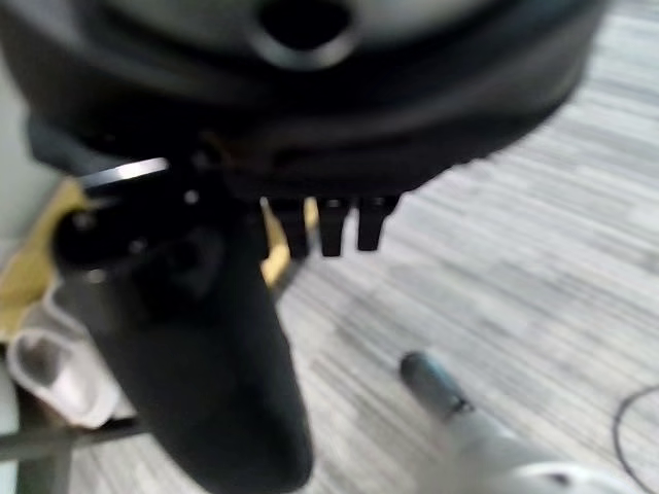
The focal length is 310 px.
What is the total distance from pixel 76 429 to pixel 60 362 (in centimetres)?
9.5

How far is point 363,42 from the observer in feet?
0.140

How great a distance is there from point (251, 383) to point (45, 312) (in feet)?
1.666

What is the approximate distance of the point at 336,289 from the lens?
1.910 feet

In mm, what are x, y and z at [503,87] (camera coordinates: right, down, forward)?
(27, -27, 48)

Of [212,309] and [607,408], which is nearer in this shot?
[212,309]

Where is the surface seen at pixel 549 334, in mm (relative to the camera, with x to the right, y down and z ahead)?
(321, 110, 444)

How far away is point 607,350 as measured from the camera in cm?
41.6

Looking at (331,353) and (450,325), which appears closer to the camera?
(450,325)

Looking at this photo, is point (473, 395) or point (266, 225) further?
point (473, 395)

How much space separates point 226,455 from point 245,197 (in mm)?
69

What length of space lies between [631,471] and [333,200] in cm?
55.4

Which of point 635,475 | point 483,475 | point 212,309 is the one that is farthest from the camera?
point 635,475

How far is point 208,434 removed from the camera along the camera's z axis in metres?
0.079

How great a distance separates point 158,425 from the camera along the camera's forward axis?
3.05 inches

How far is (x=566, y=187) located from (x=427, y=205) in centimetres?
21.1

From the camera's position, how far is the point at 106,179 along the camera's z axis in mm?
63

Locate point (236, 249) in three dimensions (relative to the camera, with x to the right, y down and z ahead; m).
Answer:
(-0.021, -0.002, 0.072)

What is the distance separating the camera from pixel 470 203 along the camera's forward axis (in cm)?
53.3

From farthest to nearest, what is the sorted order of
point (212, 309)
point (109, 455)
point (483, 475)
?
1. point (109, 455)
2. point (483, 475)
3. point (212, 309)

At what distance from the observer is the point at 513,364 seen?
451mm

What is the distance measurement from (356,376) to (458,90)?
0.532 meters

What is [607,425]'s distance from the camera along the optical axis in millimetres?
396
